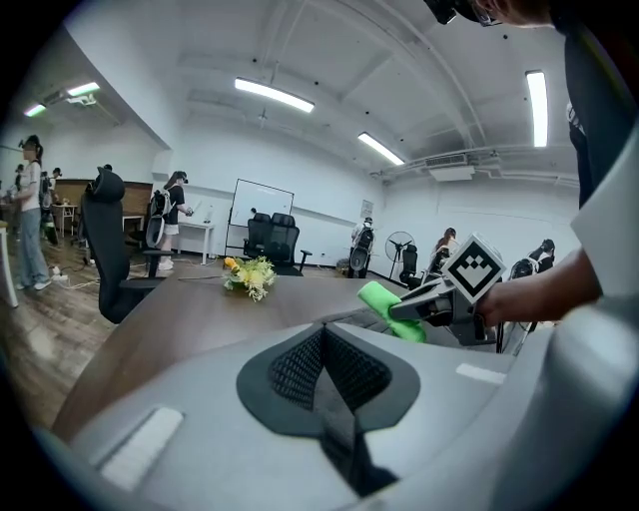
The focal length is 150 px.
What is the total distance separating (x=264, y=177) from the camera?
116.03 inches

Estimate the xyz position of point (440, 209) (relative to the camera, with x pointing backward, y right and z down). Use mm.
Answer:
(-2999, 2876, -1024)

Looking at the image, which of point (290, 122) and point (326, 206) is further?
point (326, 206)

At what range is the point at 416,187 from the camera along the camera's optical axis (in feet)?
11.777

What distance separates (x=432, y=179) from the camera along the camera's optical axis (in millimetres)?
3177

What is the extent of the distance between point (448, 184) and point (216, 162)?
521.1 cm

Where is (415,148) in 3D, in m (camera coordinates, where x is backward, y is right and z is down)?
(-2.730, 2.180, -2.384)

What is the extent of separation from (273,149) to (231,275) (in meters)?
3.439

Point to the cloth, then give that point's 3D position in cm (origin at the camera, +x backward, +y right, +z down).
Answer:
[376,294], at (-26.8, 10.5, 8.2)

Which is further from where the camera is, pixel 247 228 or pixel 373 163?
pixel 373 163

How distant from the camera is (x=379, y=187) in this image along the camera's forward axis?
437.4cm

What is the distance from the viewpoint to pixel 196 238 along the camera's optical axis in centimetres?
264.4

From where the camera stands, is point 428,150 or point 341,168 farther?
point 341,168

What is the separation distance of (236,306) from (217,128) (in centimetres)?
380.7

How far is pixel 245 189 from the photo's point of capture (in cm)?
262.3

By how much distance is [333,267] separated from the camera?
14.122ft

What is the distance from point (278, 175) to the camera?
10.052ft

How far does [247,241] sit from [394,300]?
2.626 metres
